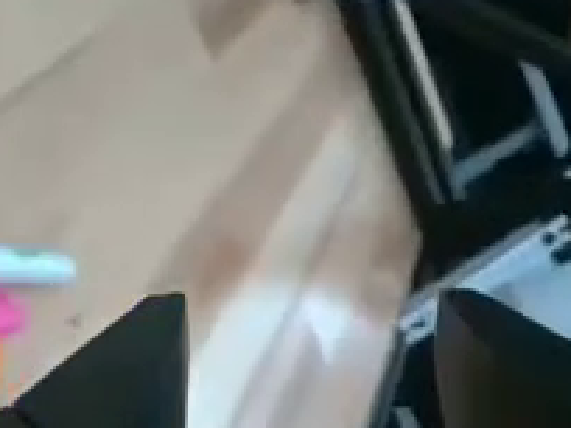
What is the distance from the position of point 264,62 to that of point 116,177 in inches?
7.02

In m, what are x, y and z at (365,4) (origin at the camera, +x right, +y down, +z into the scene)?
(0.055, -0.148, 0.637)

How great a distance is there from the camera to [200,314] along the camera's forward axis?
38.8 cm

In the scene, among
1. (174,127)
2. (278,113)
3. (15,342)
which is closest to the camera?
(15,342)

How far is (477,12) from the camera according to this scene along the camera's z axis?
2.057 feet

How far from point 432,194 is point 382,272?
11.3cm

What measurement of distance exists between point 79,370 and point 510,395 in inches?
1.59

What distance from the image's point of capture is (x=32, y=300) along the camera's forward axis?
292 millimetres

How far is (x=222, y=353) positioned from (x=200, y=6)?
0.170 metres

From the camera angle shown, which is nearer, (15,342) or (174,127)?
(15,342)

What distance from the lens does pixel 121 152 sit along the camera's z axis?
14.04 inches

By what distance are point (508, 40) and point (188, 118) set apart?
302 millimetres

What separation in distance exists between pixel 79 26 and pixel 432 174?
411mm

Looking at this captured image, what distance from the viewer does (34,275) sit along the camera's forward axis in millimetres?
283

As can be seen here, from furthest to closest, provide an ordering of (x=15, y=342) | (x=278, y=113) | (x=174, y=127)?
(x=278, y=113) → (x=174, y=127) → (x=15, y=342)

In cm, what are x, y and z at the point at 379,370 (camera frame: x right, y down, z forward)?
(5.7, 9.7, 57.2)

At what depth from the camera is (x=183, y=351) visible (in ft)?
0.313

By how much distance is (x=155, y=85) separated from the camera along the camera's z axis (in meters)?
0.389

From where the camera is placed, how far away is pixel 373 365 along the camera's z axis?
56.3 cm

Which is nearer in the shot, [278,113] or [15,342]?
[15,342]

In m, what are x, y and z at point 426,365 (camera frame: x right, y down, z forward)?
(0.115, 0.124, 0.762)

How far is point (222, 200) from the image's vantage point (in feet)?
1.399
